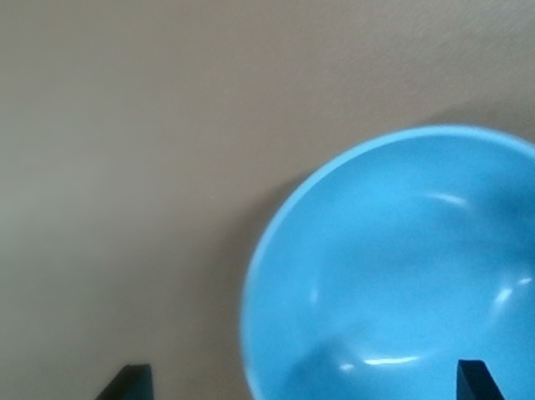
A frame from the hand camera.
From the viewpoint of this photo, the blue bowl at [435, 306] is 0.227 metres away.
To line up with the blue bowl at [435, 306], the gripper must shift right.
